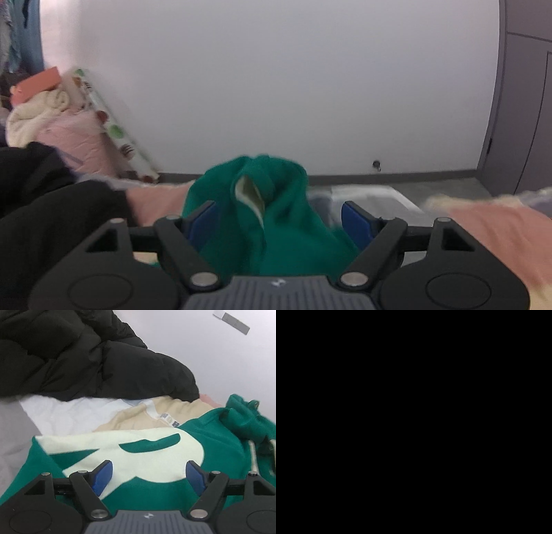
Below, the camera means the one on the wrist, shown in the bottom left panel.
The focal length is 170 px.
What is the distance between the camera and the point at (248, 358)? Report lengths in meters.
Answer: roughly 1.190m
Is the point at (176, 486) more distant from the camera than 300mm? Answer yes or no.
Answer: no
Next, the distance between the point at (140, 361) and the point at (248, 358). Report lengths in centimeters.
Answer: roughly 135.6cm
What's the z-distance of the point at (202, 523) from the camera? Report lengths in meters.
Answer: roughly 0.051m
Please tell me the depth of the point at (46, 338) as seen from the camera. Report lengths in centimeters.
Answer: roughly 21.2cm
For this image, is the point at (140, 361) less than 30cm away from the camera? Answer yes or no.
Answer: no
